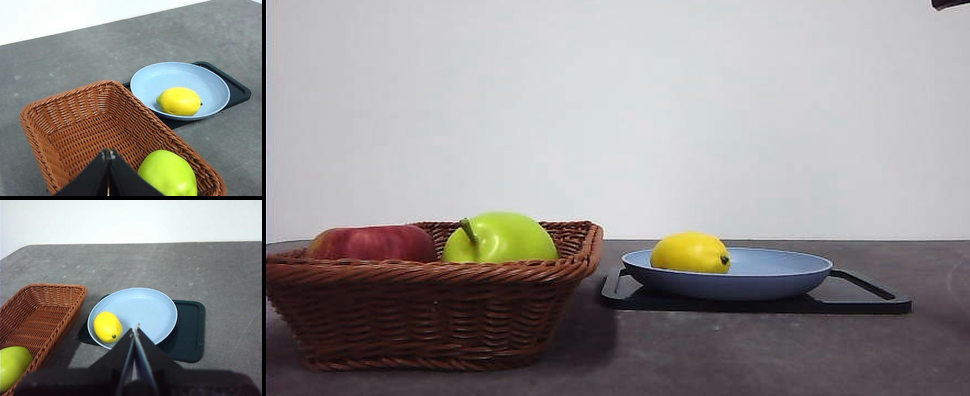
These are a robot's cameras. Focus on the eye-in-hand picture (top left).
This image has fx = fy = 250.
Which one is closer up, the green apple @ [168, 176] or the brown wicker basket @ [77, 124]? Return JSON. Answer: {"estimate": "green apple"}
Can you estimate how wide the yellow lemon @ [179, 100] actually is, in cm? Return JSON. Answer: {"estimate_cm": 5.5}
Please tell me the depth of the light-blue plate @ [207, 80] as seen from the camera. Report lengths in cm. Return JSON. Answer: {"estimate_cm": 56.2}
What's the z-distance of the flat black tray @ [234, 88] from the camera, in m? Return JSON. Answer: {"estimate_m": 0.561}
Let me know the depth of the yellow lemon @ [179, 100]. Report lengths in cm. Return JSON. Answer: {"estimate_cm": 44.7}
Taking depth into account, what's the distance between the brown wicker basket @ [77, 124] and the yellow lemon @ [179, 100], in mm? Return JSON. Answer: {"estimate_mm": 194}
